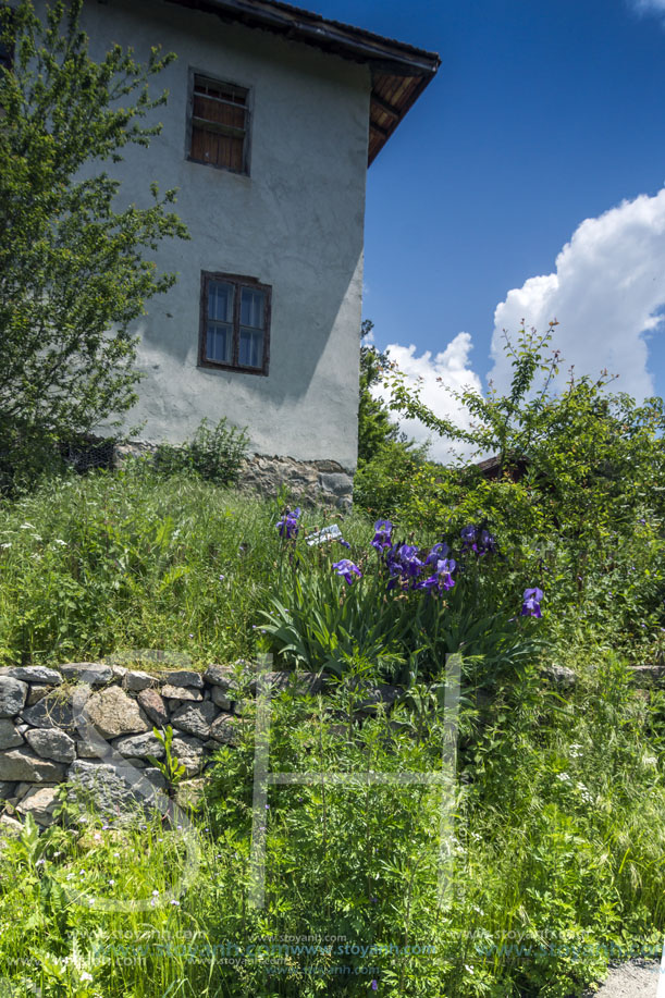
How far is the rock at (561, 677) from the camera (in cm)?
388.3
